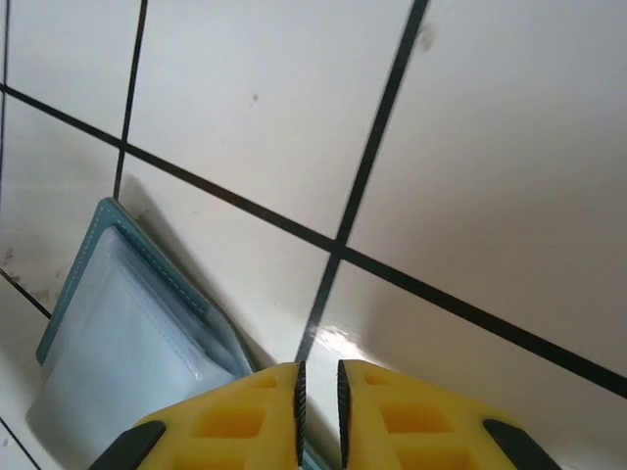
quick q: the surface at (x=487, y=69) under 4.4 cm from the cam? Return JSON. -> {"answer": false}
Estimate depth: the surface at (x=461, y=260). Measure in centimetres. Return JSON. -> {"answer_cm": 9.1}
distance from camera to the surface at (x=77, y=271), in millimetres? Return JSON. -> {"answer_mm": 156}
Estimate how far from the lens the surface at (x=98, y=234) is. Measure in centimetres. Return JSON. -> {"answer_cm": 14.5}
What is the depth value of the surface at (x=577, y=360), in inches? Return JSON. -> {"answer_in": 3.2}
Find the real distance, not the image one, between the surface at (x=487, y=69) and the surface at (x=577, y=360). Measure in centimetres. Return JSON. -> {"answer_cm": 6.5}
